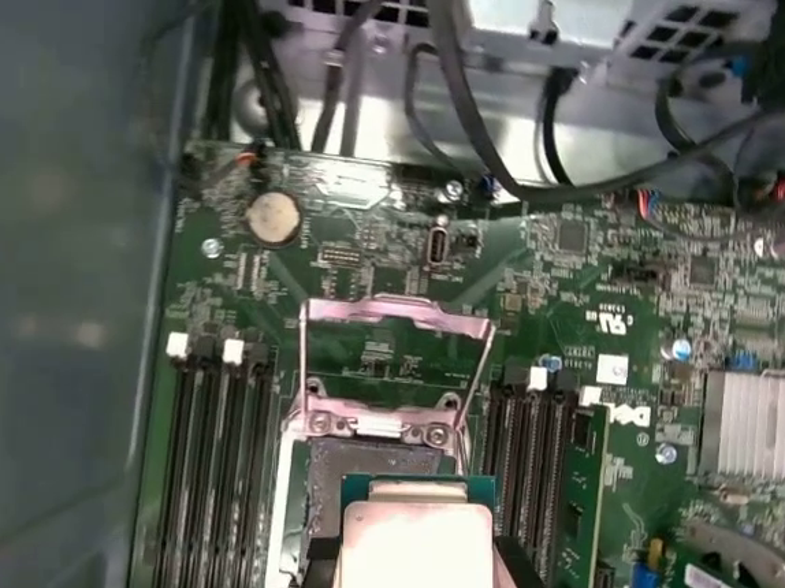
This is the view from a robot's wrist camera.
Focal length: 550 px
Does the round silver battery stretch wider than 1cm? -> Yes
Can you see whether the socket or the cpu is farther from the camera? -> The socket is further away.
